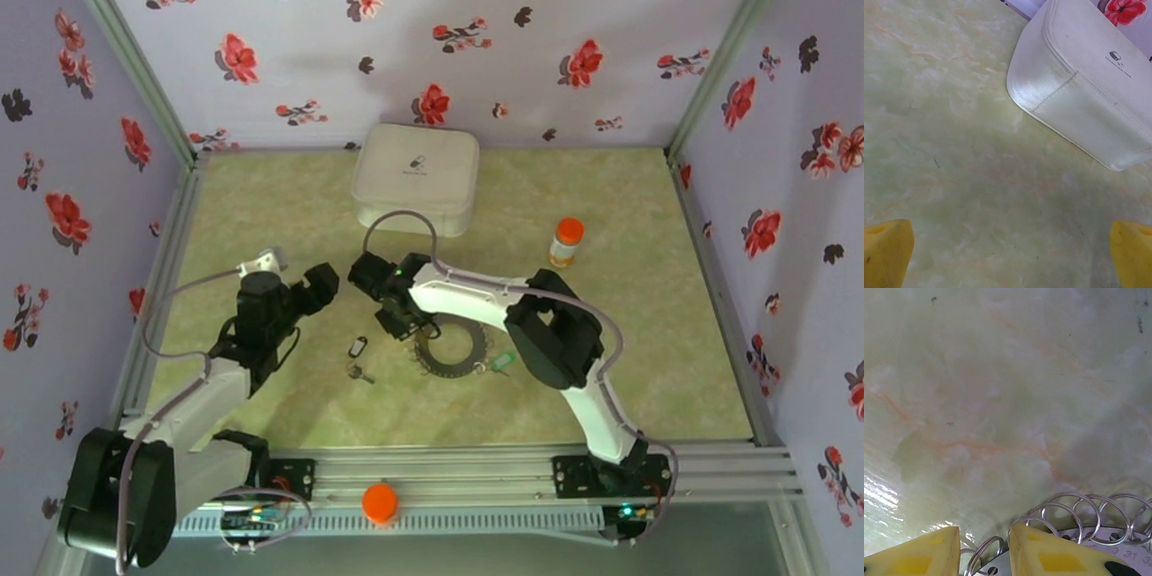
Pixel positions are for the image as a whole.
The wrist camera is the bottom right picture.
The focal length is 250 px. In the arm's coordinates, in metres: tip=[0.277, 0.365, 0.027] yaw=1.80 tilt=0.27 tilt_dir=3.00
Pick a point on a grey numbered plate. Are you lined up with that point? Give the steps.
Grey numbered plate: at (1096, 539)
Spot straight below the gripper: (981, 518)
Offset right in the picture ~ 0.053 m
Offset up in the picture ~ -0.014 m
Picture right, in the arm's axes = (cos(yaw), sin(yaw)) = (cos(1.80), sin(1.80)) = (-0.227, 0.974)
Picture up, in the arm's axes = (-sin(yaw), cos(yaw)) = (-0.974, -0.227)
Move = offset right * picture right + offset up * picture up = 0.053 * (-0.227, 0.974) + (-0.014) * (-0.974, -0.227) = (0.002, 0.055) m
Goal = tip + move = (0.277, 0.365) + (0.002, 0.055) = (0.279, 0.420) m
Length of the move = sqrt(0.002**2 + 0.055**2) = 0.055 m
Lined up (within 0.02 m)? 0.055 >= 0.02, so no
